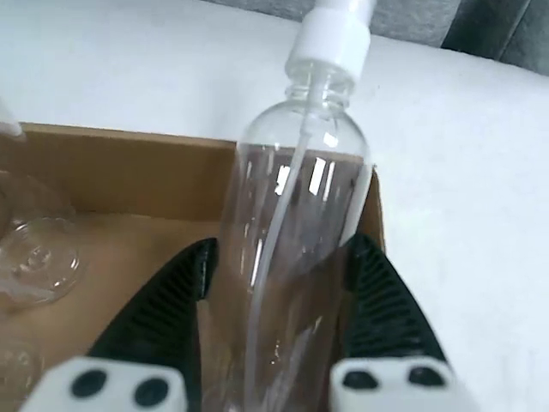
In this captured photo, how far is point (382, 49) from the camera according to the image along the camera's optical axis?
280 millimetres

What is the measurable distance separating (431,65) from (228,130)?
155mm

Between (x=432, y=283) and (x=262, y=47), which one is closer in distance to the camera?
(x=432, y=283)

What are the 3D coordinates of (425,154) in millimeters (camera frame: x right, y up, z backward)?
(82, 30, -222)

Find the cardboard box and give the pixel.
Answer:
[129, 142]

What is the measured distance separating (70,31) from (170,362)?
257mm

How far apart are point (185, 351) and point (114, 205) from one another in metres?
0.11

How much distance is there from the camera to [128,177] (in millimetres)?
159

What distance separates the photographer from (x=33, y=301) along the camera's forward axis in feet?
0.52

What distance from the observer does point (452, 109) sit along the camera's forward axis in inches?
9.69

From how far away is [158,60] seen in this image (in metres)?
0.25

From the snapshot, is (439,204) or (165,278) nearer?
(165,278)

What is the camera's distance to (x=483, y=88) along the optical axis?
0.26m

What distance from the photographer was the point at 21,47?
0.24m

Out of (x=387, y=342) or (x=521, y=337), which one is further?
(x=521, y=337)

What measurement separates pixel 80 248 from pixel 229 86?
0.13 m

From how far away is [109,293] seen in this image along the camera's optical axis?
164mm

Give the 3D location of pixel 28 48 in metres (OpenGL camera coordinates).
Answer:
(-0.159, 0.099, -0.242)

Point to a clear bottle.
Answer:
(292, 189)
